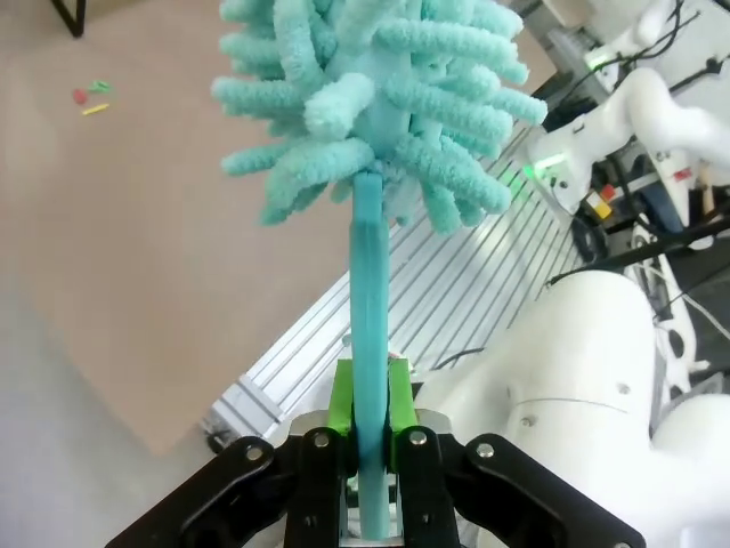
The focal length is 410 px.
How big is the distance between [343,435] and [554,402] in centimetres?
20.0

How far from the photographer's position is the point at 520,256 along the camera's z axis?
33.43 inches

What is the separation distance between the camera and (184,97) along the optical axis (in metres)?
0.385

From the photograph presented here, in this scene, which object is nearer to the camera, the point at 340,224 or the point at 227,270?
the point at 227,270

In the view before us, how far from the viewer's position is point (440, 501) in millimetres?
83

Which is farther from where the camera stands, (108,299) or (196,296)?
(196,296)

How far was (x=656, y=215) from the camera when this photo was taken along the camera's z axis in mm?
2005

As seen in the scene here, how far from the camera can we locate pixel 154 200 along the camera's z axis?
348 mm

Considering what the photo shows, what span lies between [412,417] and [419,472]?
2.4 centimetres

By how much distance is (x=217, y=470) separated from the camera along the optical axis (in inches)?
3.61

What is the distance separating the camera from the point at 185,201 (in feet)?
1.197

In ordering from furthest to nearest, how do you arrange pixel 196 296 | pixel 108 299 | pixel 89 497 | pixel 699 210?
pixel 699 210, pixel 89 497, pixel 196 296, pixel 108 299

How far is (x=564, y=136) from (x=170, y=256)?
35.35 inches

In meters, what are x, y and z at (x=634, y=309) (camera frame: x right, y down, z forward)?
(0.216, 0.023, 0.285)

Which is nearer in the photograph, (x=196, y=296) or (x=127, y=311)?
(x=127, y=311)

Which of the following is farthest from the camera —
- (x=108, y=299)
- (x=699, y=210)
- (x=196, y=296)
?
(x=699, y=210)

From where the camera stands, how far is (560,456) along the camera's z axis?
22.4 centimetres

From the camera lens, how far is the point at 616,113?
0.771 metres

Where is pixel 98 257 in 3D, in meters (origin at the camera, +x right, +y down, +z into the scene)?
(-0.235, -0.021, 0.310)

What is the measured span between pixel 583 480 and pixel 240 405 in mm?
406

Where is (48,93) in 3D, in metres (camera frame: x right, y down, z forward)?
(-0.326, -0.192, 0.301)

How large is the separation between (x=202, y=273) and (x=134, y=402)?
13.2cm
